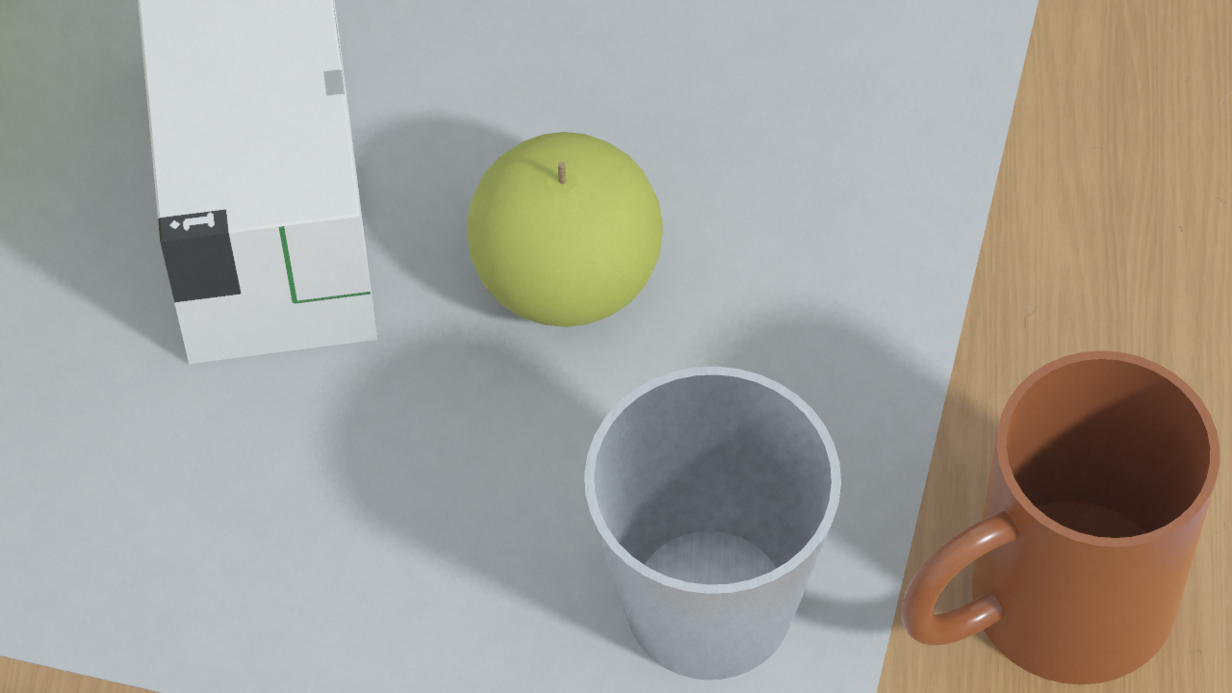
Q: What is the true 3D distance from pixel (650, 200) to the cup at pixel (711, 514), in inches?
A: Taking depth into account, pixel (650, 200) and the cup at pixel (711, 514) are 4.3 in apart.
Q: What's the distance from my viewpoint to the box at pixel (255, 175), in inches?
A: Relative to the camera, the box at pixel (255, 175) sits at a depth of 45.6 in.
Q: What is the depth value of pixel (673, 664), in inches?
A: Pixel (673, 664) has a depth from the camera of 45.2 in.
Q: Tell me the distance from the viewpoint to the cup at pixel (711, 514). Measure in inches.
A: In camera coordinates, the cup at pixel (711, 514) has a depth of 46.1 in.
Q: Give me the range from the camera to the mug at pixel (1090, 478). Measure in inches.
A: The distance between the lens and the mug at pixel (1090, 478) is 46.0 in.
